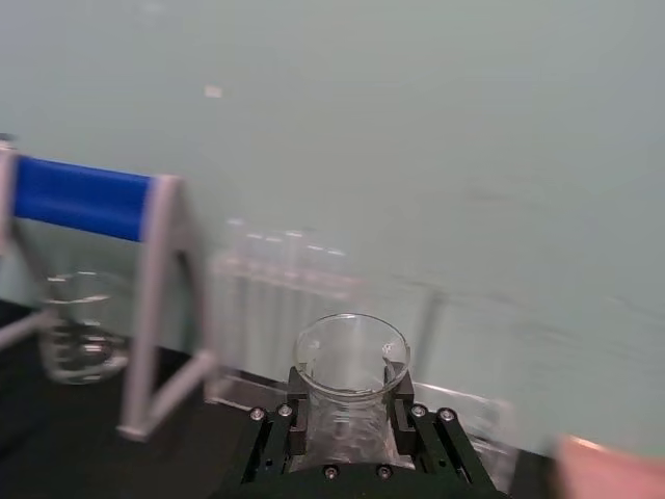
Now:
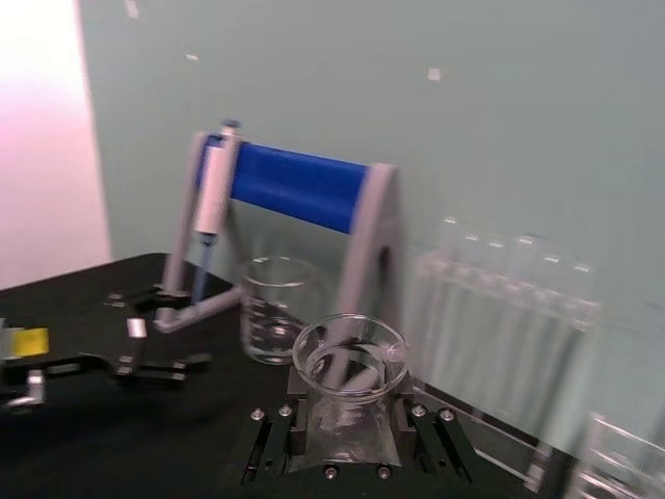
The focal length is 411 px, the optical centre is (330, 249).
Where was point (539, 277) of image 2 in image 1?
[309, 262]
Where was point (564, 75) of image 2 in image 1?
[311, 99]
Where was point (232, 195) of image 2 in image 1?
[15, 213]
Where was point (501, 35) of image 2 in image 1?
[261, 64]
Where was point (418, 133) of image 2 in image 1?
[205, 146]
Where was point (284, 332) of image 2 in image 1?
[92, 347]
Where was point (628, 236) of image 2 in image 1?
[369, 224]
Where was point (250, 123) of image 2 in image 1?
[34, 135]
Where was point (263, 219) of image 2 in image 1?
[63, 236]
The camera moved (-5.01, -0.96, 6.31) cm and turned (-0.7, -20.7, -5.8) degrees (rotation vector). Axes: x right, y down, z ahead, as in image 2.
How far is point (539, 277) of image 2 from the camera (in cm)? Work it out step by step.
Match in image 1: (309, 262)
Lens distortion: small
Corrected for the turn = (309, 262) rotated by (0.7, 20.7, 5.8) degrees = (460, 263)
Parallax in x = 460 − 539 = -79 px
Pixels from centre = 460 − 330 = 130 px
Depth = (focal length × move right − pixels from centre × move ahead) ÷ parallax = (411 × (-5.01) − 130 × 6.31) ÷ (-79) = (-2059.11 − 820.3) ÷ (-79) = -2879.41 ÷ (-79) = 36.4 cm
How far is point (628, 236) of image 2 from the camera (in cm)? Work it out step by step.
Match in image 1: (369, 224)
Lens distortion: small
Corrected for the turn = (369, 224) rotated by (0.7, 20.7, 5.8) degrees = (534, 229)
Parallax in x = 534 − 628 = -94 px
Pixels from centre = 534 − 330 = 204 px
Depth = (focal length × move right − pixels from centre × move ahead) ÷ parallax = (411 × (-5.01) − 204 × 6.31) ÷ (-94) = (-2059.11 − 1287.24) ÷ (-94) = -3346.35 ÷ (-94) = 35.6 cm
